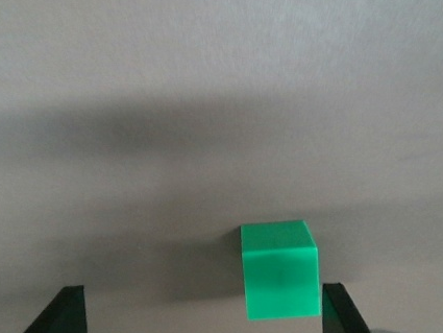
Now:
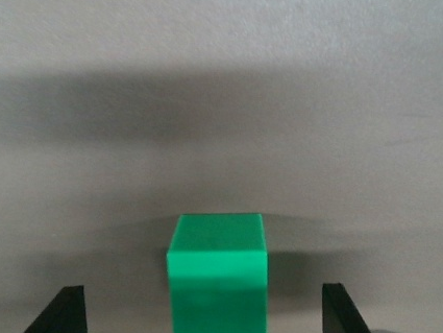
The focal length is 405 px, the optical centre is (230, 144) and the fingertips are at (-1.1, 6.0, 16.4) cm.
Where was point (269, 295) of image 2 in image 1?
[319, 281]
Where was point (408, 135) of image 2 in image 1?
[416, 149]
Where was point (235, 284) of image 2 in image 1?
[294, 273]
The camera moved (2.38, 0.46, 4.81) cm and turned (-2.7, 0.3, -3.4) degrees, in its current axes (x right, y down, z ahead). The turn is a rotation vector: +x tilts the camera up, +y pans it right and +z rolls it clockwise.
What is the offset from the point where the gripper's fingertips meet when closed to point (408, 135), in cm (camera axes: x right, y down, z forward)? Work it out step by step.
Same point in image 1: (416, 149)
Lens distortion: small
Without the rotation = (416, 149) rotated by (2.7, -0.3, 3.4) degrees = (413, 141)
Disparity in y = 141 − 135 = 6 px, too small to triangulate
Depth ≈ 15.9 cm
Right of the camera = (x − centre x) × depth / focal length = (408 − 230) × 15.9 / 405 = 7.0 cm
Down from the camera = (y − centre y) × depth / focal length = (135 − 144) × 15.9 / 405 = -0.4 cm
Offset = (right, down, depth) − fingertips = (7.0, -0.4, 15.9) − (-1.1, 6.0, 16.4) = (8.1, -6.4, -0.5) cm
If I closed now, would that point be between the fingertips? no
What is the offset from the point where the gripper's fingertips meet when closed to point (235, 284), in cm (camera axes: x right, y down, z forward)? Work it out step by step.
Same point in image 1: (294, 273)
Lens distortion: small
Without the rotation = (294, 273) rotated by (2.7, -0.3, 3.4) degrees = (284, 256)
Disparity in x = 284 − 235 = 49 px
Pixels from centre = 284 − 230 = 54 px
Depth = (focal length × move right − pixels from centre × move ahead) / disparity = (405 × 2.38 − 54 × 4.81) / 49 = (963.9 − 259.74) / 49 = 704.16 / 49 = 14.4 cm
Right of the camera = (x − centre x) × depth / focal length = (235 − 230) × 14.4 / 405 = 0.2 cm
Down from the camera = (y − centre y) × depth / focal length = (284 − 144) × 14.4 / 405 = 5.0 cm
Offset = (right, down, depth) − fingertips = (0.2, 5.0, 14.4) − (-1.1, 6.0, 16.4) = (1.3, -1.0, -2.0) cm
If I closed now, would that point be between the fingertips? maybe
